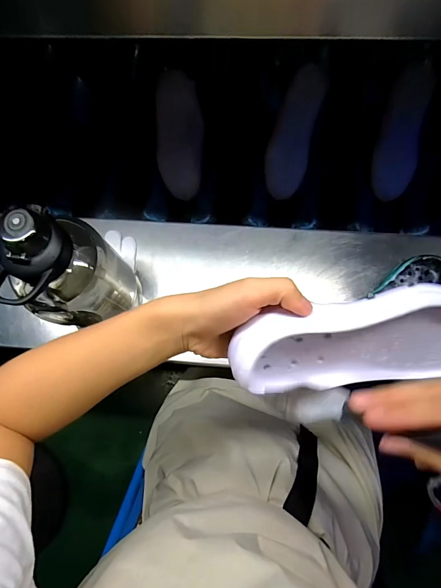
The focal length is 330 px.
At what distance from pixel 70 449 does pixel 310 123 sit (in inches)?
43.61

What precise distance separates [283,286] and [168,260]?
0.37 meters

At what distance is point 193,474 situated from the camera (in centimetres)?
37.6

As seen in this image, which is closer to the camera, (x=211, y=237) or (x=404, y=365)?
(x=404, y=365)

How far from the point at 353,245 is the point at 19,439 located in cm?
52.5

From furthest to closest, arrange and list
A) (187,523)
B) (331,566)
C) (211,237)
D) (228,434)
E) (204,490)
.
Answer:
(211,237) > (228,434) > (204,490) > (331,566) > (187,523)

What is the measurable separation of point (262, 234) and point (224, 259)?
0.08 m

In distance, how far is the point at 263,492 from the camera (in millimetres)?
346

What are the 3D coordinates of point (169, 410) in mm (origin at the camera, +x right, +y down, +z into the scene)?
(-84, 193, 523)

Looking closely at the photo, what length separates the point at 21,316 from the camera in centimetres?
54.1

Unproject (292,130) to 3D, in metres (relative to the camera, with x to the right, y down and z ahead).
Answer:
(0.128, -0.286, 0.624)

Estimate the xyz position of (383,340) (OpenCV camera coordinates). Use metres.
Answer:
(0.134, 0.039, 0.271)

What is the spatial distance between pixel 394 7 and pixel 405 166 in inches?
9.53

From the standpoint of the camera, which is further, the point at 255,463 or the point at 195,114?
the point at 195,114

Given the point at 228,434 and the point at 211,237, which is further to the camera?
the point at 211,237

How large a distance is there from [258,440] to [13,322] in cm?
43.9

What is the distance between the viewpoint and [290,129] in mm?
622

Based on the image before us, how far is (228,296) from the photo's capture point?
0.23 meters

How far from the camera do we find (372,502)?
43.8 centimetres

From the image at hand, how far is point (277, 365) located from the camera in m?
0.26

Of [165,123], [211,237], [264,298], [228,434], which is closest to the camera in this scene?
[264,298]

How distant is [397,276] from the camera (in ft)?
1.70

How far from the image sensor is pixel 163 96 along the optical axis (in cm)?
63.0
